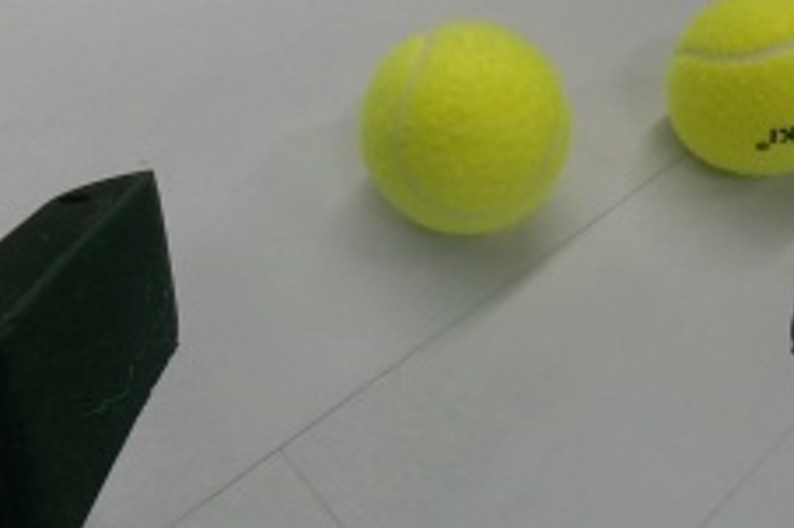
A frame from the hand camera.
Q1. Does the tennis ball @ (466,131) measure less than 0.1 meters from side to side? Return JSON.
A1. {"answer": true}

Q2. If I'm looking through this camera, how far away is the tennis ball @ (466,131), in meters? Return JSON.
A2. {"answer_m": 0.213}

